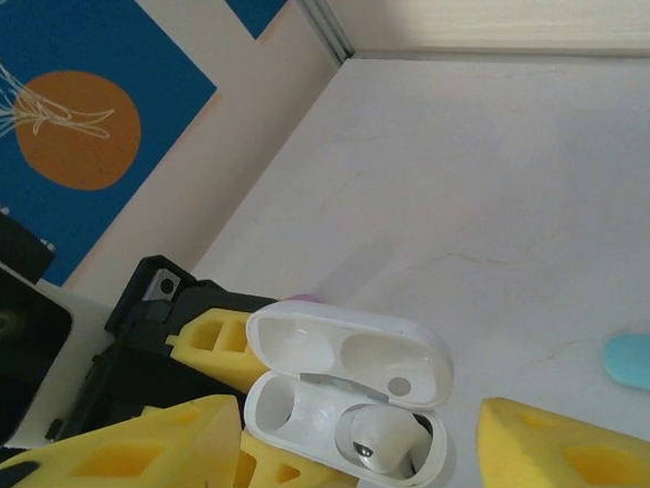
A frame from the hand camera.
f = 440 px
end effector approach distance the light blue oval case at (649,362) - 8 in
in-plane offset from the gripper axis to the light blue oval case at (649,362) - 9 in right; 6 in down
